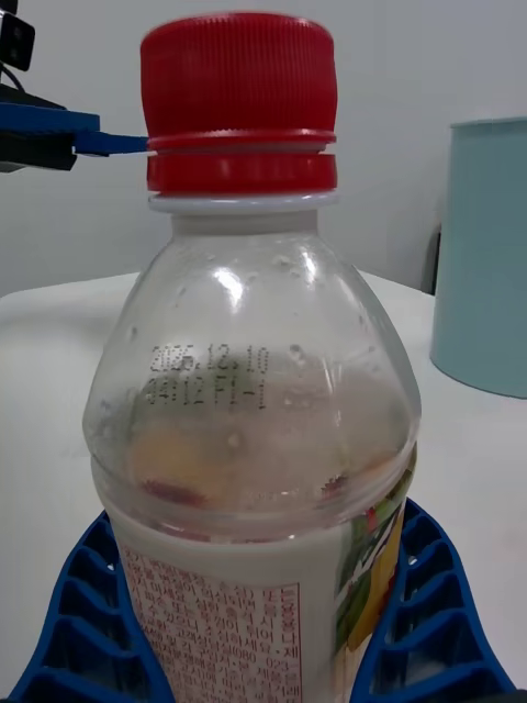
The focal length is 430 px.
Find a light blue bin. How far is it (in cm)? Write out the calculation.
Position in the image: (480, 323)
Endpoints: (478, 122), (478, 388)
Span in pixels = 388 - 122 = 266 px
Actual span ≈ 22.1 cm
Distance from the camera = focal length · actual span / span in pixels = 430 · 22.1 / 266 = 35.7 cm
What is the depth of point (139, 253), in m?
1.33
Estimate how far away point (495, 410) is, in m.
0.36
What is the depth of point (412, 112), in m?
1.58
